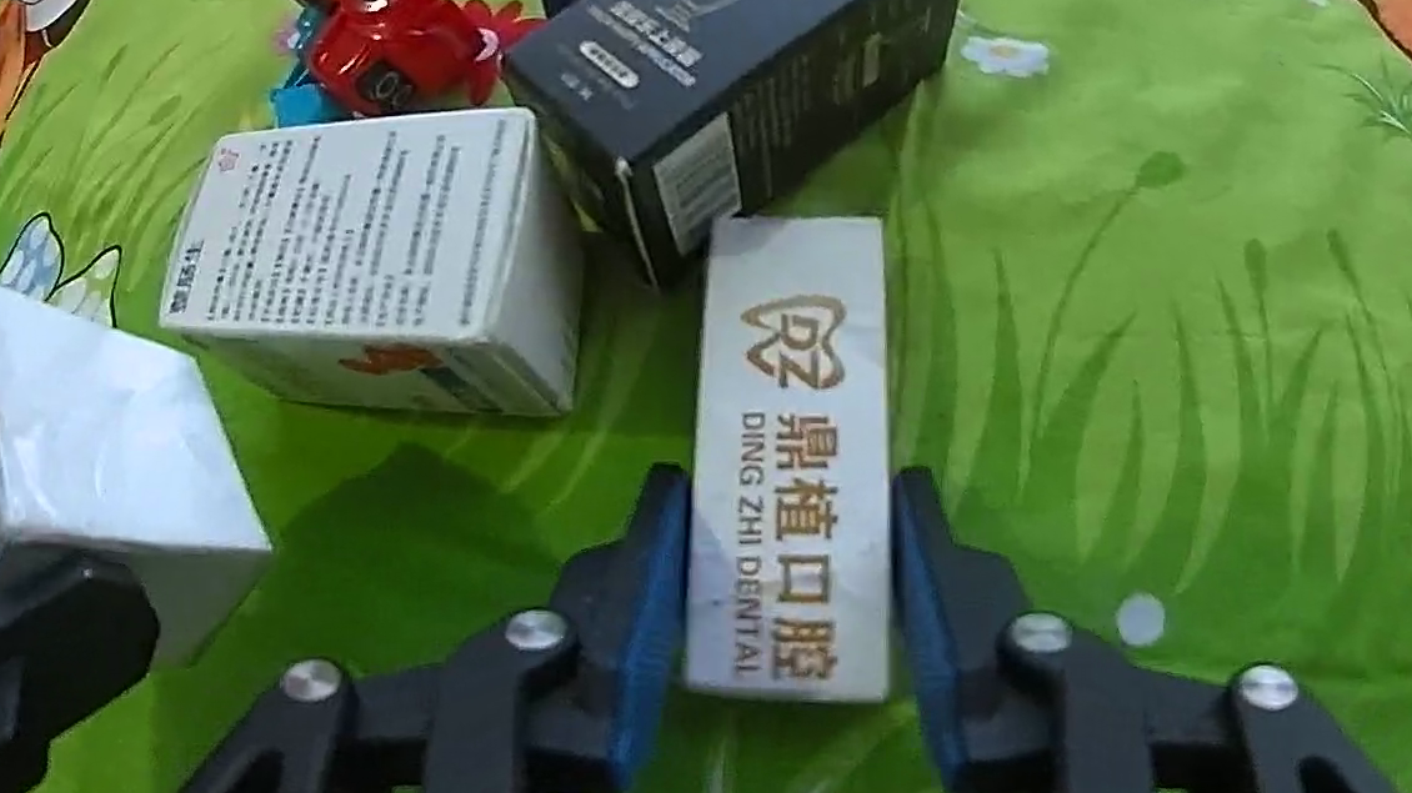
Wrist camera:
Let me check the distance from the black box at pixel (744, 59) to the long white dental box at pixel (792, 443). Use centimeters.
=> approximately 6 centimetres
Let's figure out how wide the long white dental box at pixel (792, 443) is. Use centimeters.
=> approximately 3 centimetres
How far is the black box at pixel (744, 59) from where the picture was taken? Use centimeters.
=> approximately 12 centimetres
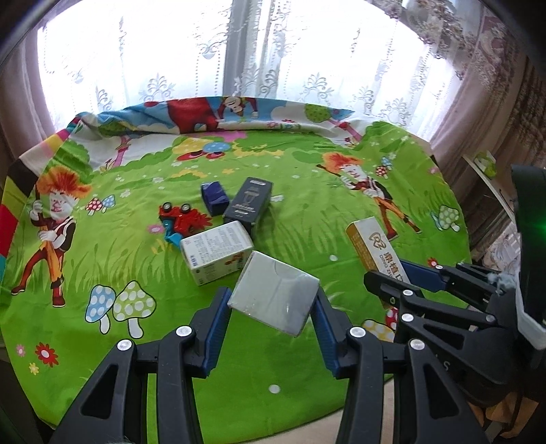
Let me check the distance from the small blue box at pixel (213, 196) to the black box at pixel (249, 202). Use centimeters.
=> approximately 6 centimetres
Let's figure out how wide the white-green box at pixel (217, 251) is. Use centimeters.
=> approximately 7 centimetres
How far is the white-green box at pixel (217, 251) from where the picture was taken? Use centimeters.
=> approximately 21 centimetres
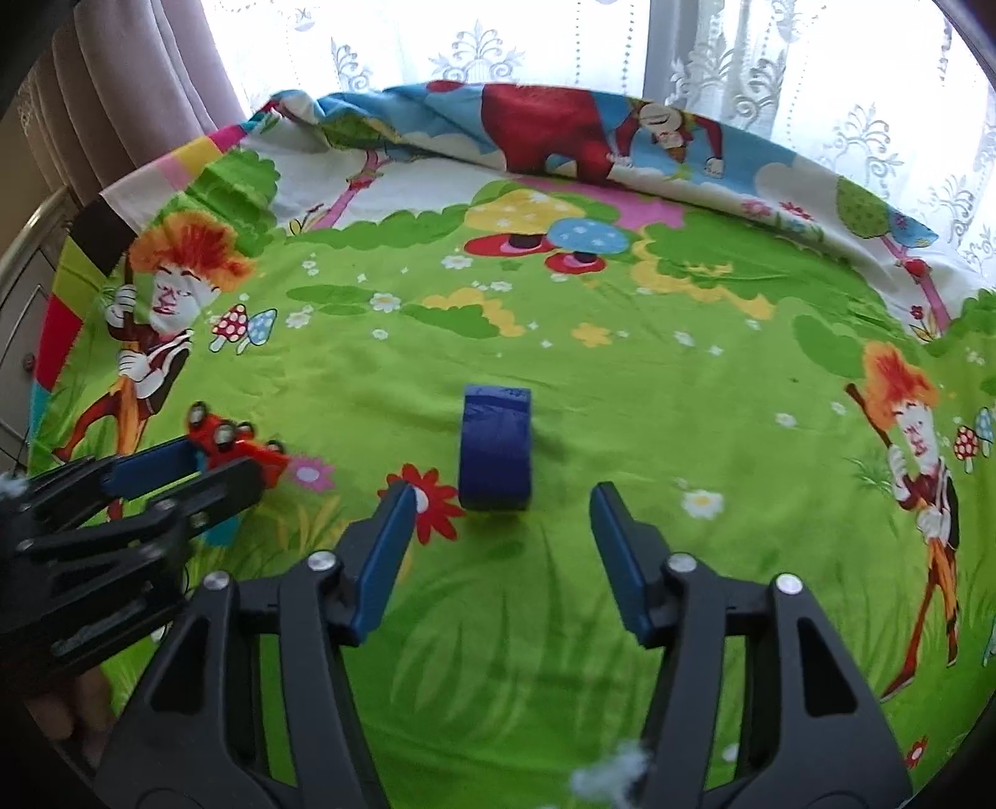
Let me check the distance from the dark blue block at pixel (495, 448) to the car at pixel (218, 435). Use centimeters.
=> approximately 11 centimetres
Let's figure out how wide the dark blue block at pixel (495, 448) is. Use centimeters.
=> approximately 3 centimetres
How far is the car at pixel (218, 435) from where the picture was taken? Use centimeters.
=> approximately 12 centimetres
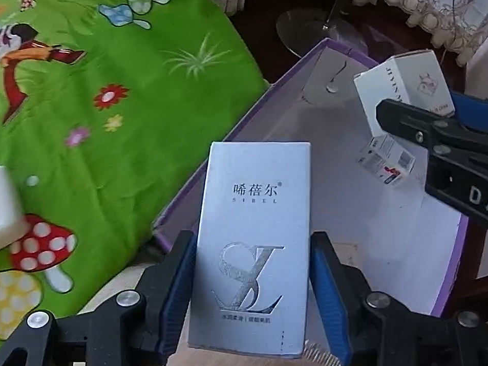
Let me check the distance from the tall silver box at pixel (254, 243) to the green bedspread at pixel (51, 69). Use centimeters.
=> approximately 30 centimetres
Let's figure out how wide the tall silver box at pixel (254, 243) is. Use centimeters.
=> approximately 4 centimetres
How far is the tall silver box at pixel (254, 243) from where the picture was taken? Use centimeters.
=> approximately 11 centimetres
